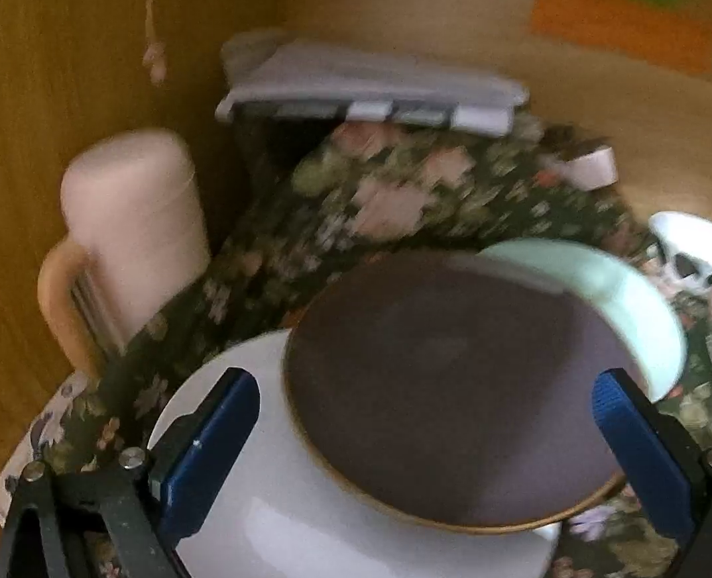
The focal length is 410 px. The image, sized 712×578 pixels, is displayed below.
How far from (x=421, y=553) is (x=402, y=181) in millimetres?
246

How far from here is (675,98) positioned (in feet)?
0.953

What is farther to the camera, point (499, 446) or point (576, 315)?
point (576, 315)

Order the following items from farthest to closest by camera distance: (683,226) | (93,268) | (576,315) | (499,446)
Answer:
(683,226) → (576,315) → (93,268) → (499,446)

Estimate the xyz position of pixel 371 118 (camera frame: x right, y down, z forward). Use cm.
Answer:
(0.9, -12.4, 28.0)

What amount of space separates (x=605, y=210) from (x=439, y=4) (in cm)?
26.2

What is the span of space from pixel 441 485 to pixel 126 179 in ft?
0.672

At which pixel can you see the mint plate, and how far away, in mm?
[624, 287], 296 mm

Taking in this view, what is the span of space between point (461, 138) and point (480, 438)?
8.36 inches

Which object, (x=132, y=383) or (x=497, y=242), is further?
(x=497, y=242)

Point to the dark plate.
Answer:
(458, 391)

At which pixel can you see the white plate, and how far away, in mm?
[345, 577], 153 mm

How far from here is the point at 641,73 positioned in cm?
29.2

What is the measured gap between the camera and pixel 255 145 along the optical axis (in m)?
0.367

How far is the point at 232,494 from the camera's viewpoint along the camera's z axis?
184mm

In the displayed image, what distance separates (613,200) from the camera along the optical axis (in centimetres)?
33.8

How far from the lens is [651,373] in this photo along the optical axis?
0.226 meters

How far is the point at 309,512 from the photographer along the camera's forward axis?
179mm

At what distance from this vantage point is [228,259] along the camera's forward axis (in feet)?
0.879

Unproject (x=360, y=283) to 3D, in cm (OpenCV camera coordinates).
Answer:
(0.3, -0.3, 25.3)
